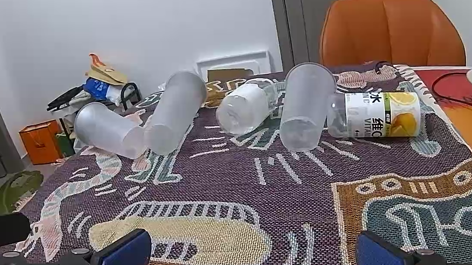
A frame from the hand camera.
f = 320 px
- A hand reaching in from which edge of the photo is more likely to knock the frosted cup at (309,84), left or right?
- right
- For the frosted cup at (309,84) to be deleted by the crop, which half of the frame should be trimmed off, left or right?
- right
